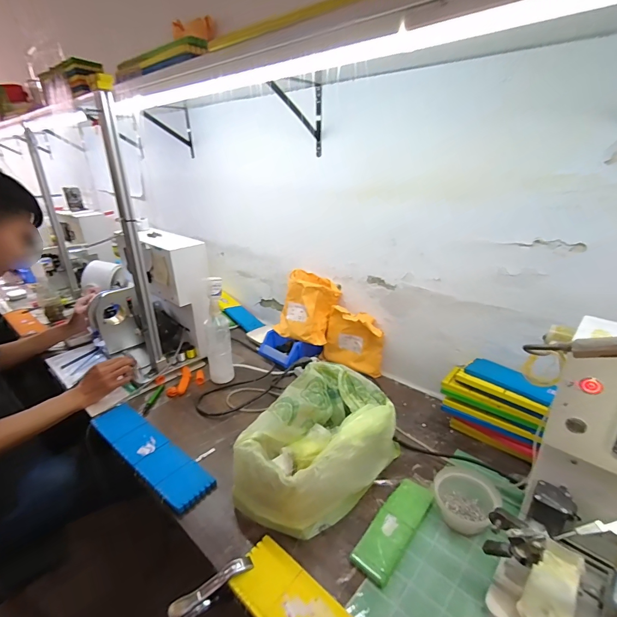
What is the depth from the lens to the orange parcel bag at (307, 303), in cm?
100.2
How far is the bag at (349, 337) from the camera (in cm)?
95.7
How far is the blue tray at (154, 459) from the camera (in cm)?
71.2
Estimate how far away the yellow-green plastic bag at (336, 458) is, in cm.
65.5
